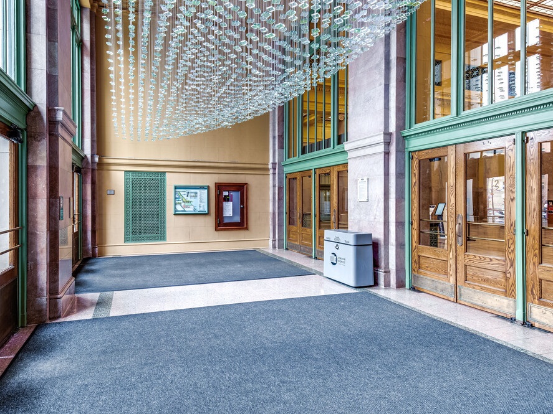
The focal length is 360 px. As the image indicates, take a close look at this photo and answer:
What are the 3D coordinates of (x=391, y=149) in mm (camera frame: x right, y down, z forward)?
(1883, -967, 6121)

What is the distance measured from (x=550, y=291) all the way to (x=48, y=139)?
19.4 feet

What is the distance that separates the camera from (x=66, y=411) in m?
2.37

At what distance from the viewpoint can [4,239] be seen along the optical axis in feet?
11.5

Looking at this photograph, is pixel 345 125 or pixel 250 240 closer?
pixel 345 125

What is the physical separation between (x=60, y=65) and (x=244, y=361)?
418 cm

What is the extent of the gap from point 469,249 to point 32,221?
5572mm

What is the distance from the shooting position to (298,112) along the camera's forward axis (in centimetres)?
1016

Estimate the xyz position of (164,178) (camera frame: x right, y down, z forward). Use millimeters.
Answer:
(-3207, -807, 10079)

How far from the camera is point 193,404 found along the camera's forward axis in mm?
2499

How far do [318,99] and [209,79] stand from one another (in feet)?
13.2

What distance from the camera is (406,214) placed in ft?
20.2

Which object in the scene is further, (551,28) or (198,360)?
(551,28)

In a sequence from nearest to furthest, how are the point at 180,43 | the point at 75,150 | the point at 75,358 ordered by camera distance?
the point at 75,358, the point at 180,43, the point at 75,150

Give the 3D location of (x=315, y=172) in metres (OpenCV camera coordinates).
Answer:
(0.97, -0.87, 9.19)

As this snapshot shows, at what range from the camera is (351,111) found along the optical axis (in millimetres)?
6915

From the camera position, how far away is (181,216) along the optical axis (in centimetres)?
1027

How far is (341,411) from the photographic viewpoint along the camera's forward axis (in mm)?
2495

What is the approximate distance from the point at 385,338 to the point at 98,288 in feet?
15.0

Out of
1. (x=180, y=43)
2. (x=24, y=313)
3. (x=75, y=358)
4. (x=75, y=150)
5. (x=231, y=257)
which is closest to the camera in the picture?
(x=75, y=358)

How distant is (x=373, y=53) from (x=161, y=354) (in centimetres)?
568

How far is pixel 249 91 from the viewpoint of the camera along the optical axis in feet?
20.2
